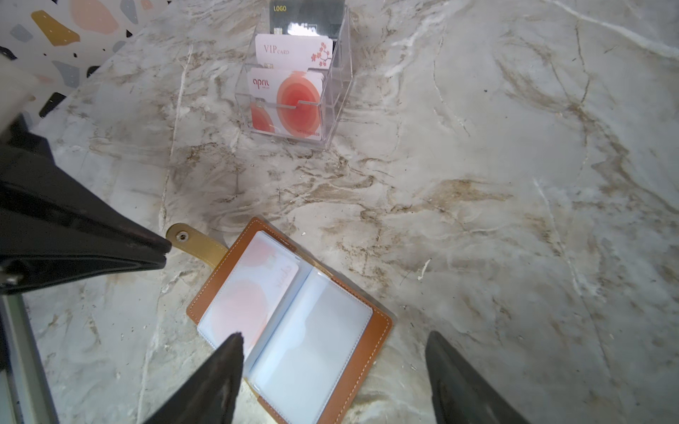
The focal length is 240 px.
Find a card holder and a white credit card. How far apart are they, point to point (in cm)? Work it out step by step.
Card holder: at (319, 342), depth ~ 18.2 cm
White credit card: at (284, 52), depth ~ 24.1 cm
Offset in the image plane ~ 24.8 cm
Depth offset = 24.1 - 18.2 = 5.9 cm
Distance = sqrt(offset in the image plane**2 + depth offset**2) = sqrt(24.8**2 + 5.9**2) = 25.5 cm
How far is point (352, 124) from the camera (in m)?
0.259
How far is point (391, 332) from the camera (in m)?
0.183
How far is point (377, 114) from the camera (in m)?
0.257
